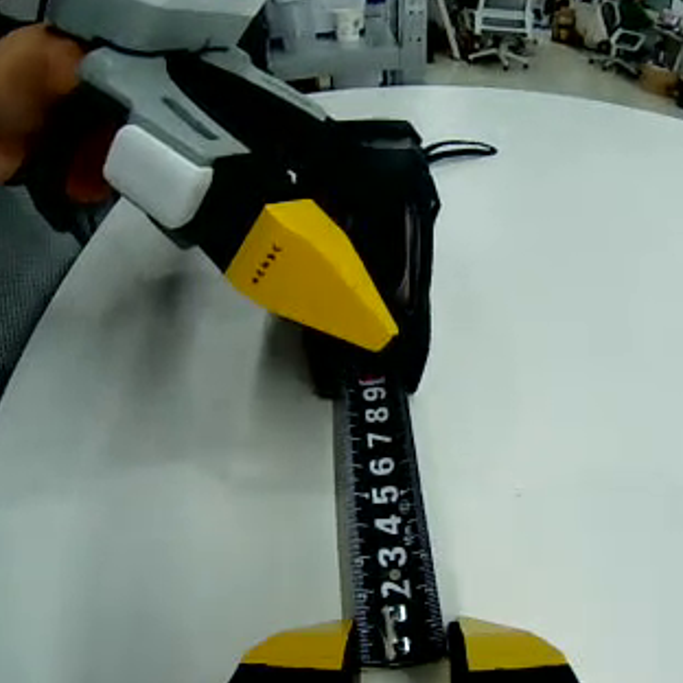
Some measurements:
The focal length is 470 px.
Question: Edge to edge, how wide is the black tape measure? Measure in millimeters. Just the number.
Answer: 24

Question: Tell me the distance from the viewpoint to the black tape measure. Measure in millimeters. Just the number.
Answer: 122

